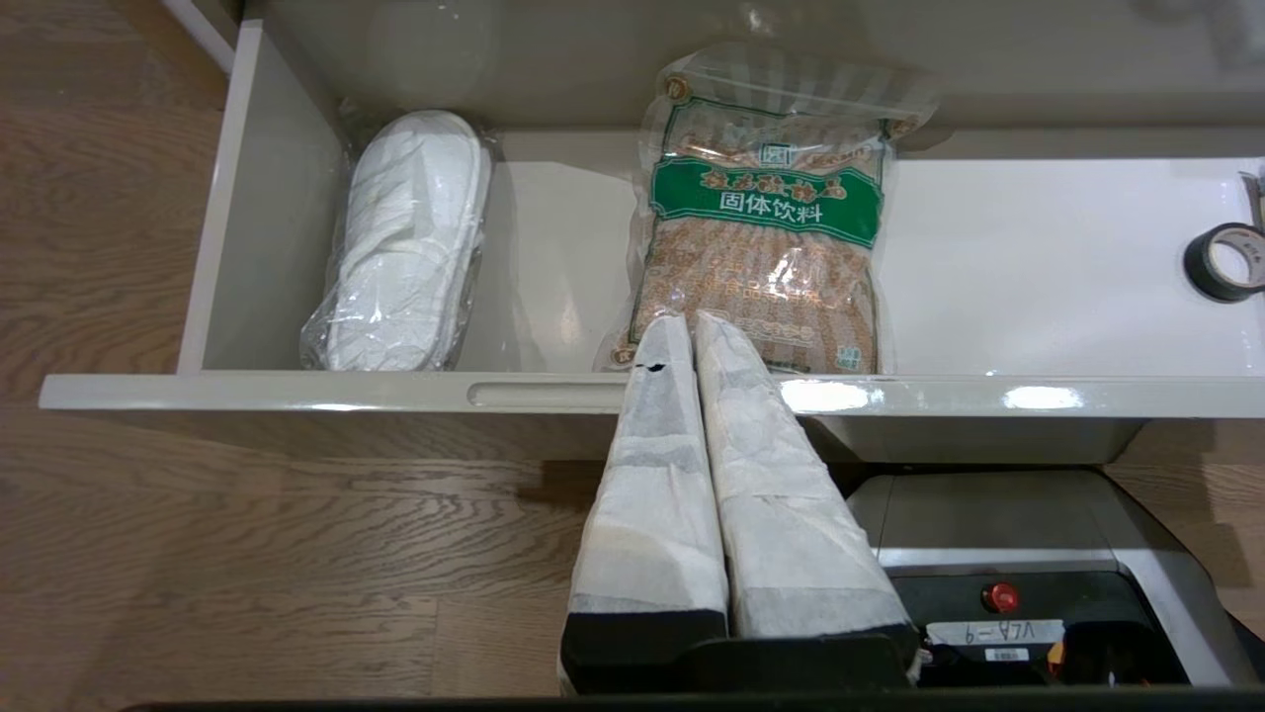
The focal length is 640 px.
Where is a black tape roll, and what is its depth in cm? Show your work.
Position in the image: (1240, 235)
Opposite edges: (1223, 223), (1223, 301)
Size in the image = 301 - 223 = 78 px
Real size ≈ 6.9 cm
Distance = focal length · real size / size in the image = 640 · 6.9 / 78 = 56.6 cm
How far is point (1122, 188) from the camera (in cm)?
57.6
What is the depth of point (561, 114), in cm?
57.3
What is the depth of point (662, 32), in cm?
46.3
